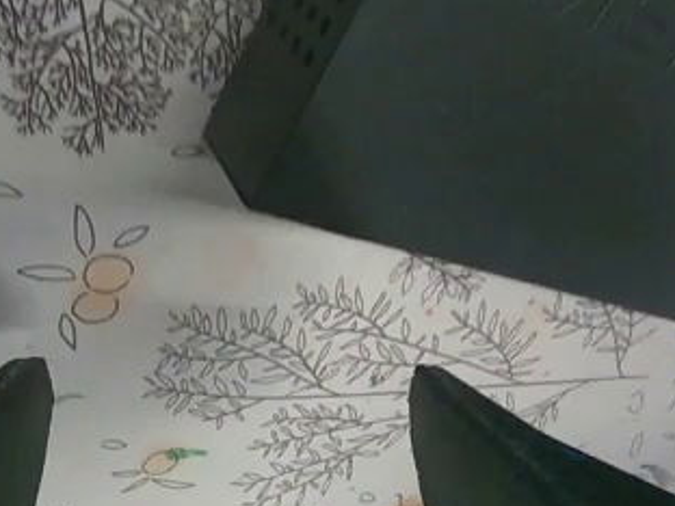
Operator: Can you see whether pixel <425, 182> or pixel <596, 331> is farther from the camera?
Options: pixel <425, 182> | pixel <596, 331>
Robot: pixel <596, 331>
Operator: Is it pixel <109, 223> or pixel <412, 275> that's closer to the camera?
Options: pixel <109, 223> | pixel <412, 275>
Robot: pixel <109, 223>
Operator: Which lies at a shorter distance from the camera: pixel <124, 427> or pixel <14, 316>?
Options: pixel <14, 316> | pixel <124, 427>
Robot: pixel <14, 316>
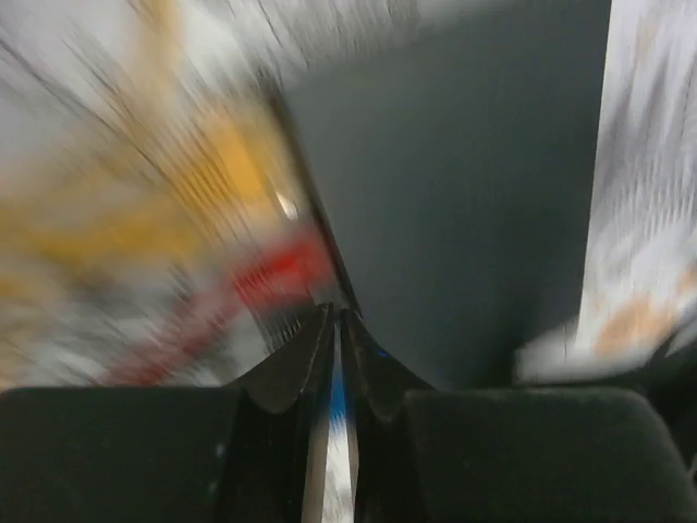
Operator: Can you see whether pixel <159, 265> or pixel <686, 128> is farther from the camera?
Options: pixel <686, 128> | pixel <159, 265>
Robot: pixel <686, 128>
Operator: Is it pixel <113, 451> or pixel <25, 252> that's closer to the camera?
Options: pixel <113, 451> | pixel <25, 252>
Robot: pixel <113, 451>
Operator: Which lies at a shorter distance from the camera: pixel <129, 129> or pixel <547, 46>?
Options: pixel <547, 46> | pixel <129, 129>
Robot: pixel <129, 129>
